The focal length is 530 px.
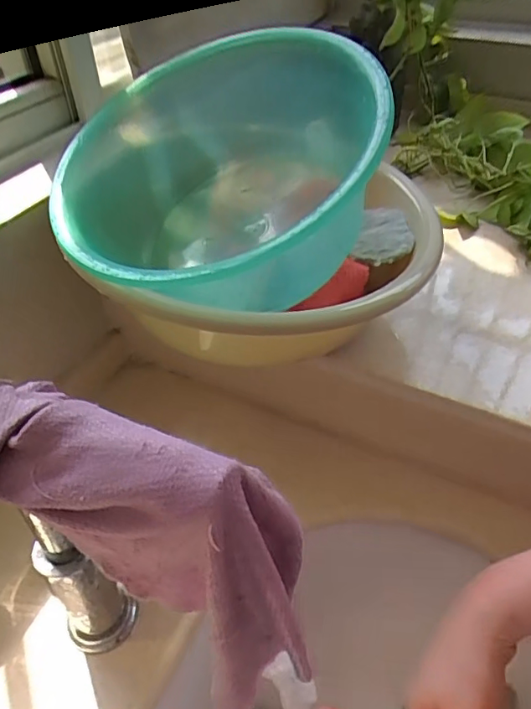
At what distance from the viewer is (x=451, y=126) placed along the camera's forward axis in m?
0.745

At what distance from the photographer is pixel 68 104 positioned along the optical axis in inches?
22.30

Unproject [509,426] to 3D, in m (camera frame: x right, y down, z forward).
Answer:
(0.206, 0.061, 0.445)

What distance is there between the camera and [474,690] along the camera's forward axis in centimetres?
34.5

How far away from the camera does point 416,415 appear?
500mm

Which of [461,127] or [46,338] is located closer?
[46,338]

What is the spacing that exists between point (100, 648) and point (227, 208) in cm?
43.6

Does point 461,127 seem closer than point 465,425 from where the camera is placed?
No

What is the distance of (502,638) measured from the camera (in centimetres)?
35.3

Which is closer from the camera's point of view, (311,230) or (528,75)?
(311,230)

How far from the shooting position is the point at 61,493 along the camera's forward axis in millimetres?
229

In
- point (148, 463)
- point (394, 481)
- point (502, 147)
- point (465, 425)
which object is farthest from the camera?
point (502, 147)

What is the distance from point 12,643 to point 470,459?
0.427 meters

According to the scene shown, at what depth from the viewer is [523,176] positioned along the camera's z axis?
2.079 feet

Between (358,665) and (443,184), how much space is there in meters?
0.611

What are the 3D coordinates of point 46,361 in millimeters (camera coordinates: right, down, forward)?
(-239, 8, 574)

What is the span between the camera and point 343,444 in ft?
1.831

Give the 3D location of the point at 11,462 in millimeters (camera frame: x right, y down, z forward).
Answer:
(-116, 49, 240)

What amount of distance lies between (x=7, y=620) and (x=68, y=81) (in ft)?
1.713

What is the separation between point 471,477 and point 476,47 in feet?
2.174

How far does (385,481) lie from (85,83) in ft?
1.732

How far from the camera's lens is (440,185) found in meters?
0.734

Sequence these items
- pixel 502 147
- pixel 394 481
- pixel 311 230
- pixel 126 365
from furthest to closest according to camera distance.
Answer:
pixel 502 147, pixel 126 365, pixel 394 481, pixel 311 230
